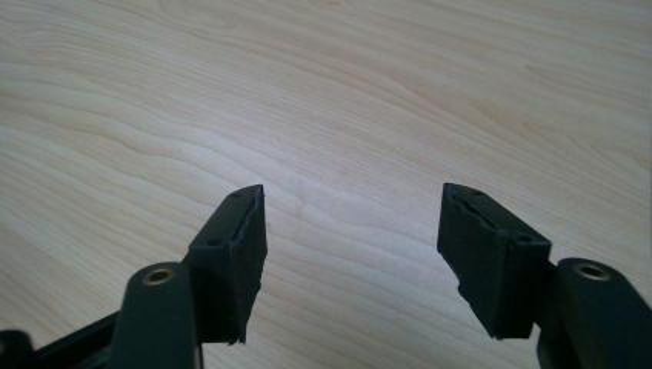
Measured from the camera, the point at (402, 288) is 16 cm away.
For the point at (414, 288) versus the point at (402, 132), closer to the camera is the point at (414, 288).
The scene depth at the point at (249, 342) is 15 cm.
The distance between the lens and the point at (520, 346) is 15 cm.
